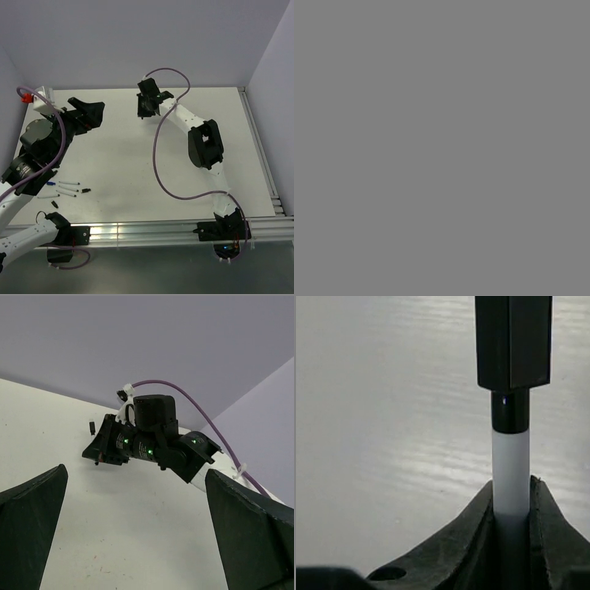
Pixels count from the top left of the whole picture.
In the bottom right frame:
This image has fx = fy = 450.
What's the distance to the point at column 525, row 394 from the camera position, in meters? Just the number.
0.10

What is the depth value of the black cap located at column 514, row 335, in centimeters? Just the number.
9

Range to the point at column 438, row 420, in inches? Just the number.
9

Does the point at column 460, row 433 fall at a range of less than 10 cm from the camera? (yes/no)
No

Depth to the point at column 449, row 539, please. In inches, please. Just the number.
4

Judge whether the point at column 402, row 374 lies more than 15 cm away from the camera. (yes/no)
Yes

